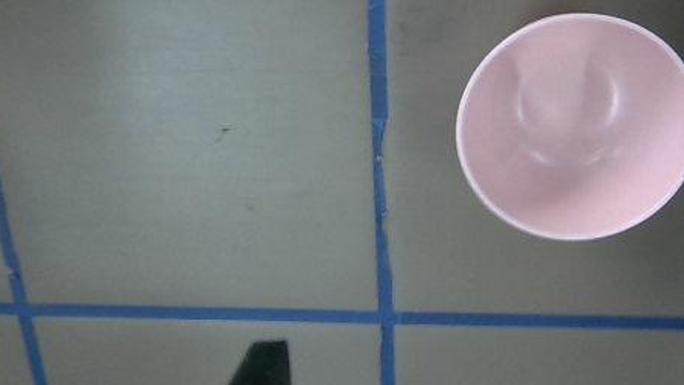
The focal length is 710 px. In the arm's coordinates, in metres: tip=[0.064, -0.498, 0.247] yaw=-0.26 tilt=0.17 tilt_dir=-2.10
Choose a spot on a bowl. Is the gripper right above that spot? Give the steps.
Bowl: pixel (578, 120)
Going straight down, the gripper lands at: (491, 99)
Gap right in the picture ≈ 0.049 m
Gap up in the picture ≈ -0.019 m
Picture right, in the arm's axes = (cos(yaw), sin(yaw)) = (cos(-0.26), sin(-0.26)) = (0.966, -0.257)
Picture up, in the arm's axes = (-sin(yaw), cos(yaw)) = (0.257, 0.966)
Move = gap right * picture right + gap up * picture up = 0.049 * (0.966, -0.257) + (-0.019) * (0.257, 0.966) = (0.042, -0.031) m
Target = tip + move = (0.064, -0.498) + (0.042, -0.031) = (0.106, -0.529) m
Distance to move = sqrt(0.042^2 + (-0.031)^2) = 0.052 m
Lined up (within 0.02 m)? 0.052 >= 0.02, so no
